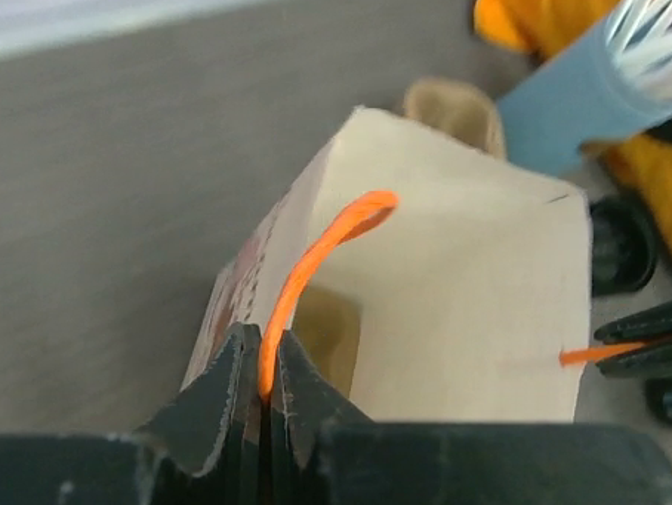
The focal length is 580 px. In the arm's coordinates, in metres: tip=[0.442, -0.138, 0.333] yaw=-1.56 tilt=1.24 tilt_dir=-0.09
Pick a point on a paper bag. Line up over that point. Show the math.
Paper bag: at (466, 291)
Where the gripper would land: (138, 428)
Gap right in the image ≈ 0.147 m
Gap up in the image ≈ 0.059 m
Image right, in the arm's axes = (cos(yaw), sin(yaw)) = (cos(-1.56), sin(-1.56)) = (0.011, -1.000)
Image up, in the arm's axes = (-sin(yaw), cos(yaw)) = (1.000, 0.011)
Move = gap right * image right + gap up * image up = 0.147 * (0.011, -1.000) + 0.059 * (1.000, 0.011) = (0.061, -0.146) m
Goal = tip + move = (0.442, -0.138) + (0.061, -0.146) = (0.503, -0.284) m
Length of the move = sqrt(0.061^2 + (-0.146)^2) = 0.158 m
Already lined up (within 0.02 m)? 0.158 >= 0.02, so no
